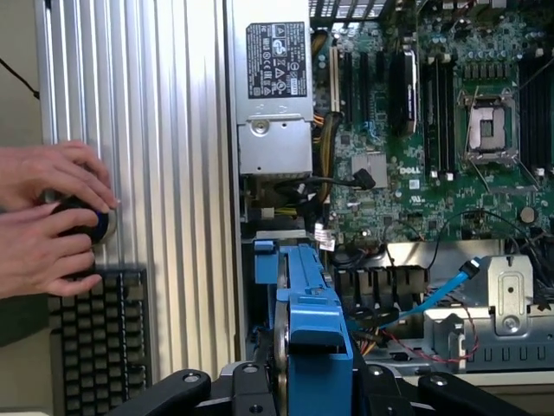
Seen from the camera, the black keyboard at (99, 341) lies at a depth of 43 centimeters.
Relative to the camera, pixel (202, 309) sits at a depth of 47 centimeters.
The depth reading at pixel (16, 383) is 63 centimeters.
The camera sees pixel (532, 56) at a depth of 42 centimeters.
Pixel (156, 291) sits 47 centimeters from the camera.
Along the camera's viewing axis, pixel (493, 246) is 46 centimeters out.
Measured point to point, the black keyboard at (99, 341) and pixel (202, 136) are 30 centimeters apart.
